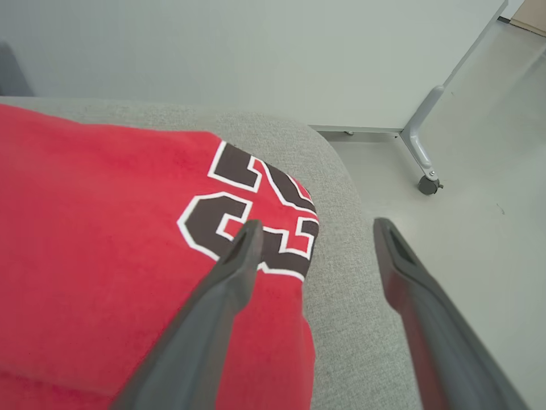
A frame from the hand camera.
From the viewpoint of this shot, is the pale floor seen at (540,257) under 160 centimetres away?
Yes.
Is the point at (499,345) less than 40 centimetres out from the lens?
No.
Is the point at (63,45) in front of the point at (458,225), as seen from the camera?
Yes.
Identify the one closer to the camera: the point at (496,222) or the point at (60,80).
The point at (60,80).
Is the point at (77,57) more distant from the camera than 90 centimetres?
No.
